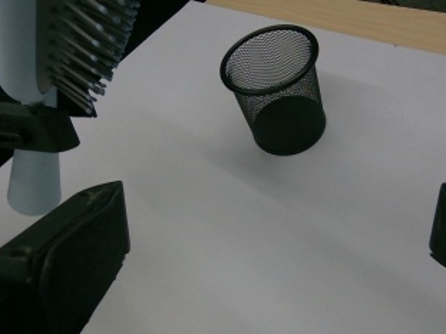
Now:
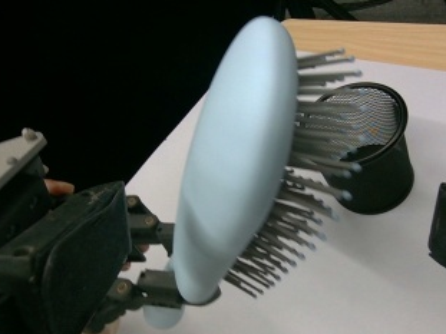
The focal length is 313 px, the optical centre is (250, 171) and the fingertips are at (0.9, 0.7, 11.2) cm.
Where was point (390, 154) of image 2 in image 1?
[306, 103]
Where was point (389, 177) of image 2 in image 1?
[303, 124]
